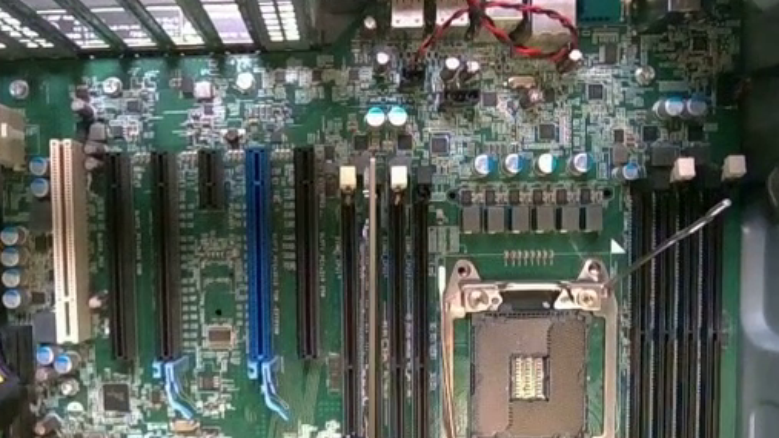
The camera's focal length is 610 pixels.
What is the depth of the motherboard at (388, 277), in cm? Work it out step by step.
Actual size ~ 31.5 cm
Edge pixels: (3, 273), (736, 282)
Apparent size = sqrt((736 - 3)**2 + (282 - 273)**2) = 733 px
Distance = focal length * actual size / apparent size = 610 * 31.5 / 733 = 26.2 cm
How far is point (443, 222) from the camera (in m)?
0.261
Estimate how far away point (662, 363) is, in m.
0.255
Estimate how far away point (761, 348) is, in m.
0.248
